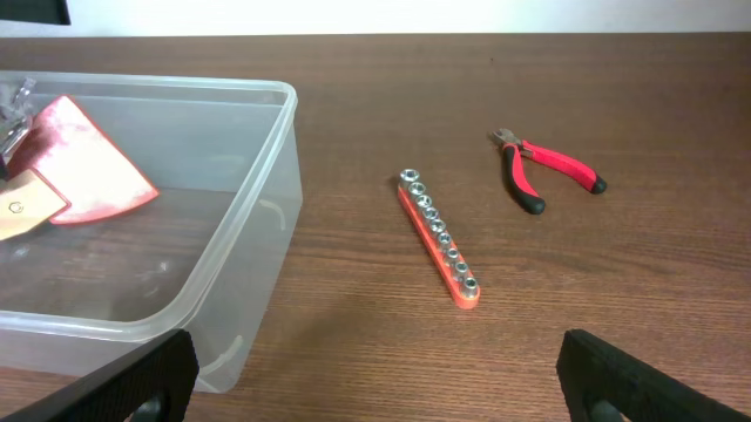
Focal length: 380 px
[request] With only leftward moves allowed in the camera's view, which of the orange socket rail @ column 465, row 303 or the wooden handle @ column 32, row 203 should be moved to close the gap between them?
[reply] the orange socket rail
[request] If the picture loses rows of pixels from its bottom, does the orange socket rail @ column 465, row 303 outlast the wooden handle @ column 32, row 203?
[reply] no
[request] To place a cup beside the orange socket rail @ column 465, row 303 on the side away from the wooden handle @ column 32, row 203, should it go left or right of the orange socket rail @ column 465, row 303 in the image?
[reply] right
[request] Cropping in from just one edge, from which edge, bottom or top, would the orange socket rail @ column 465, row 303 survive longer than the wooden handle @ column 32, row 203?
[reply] top
